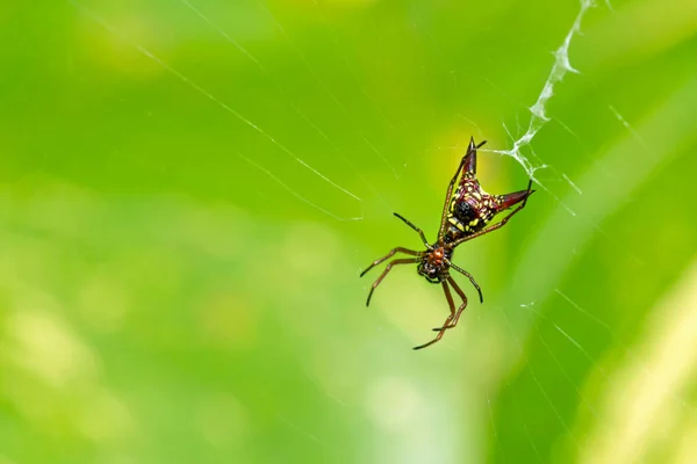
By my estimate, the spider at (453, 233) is 0.081 m from the camera.
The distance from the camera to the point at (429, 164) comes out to 0.084 m.
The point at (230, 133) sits 0.081 m from the camera.
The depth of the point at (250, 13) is 0.081 m.
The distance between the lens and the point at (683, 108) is 0.082 m.
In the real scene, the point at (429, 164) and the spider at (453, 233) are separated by 0.007 m, point to point.
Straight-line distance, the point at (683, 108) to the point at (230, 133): 0.035 m.
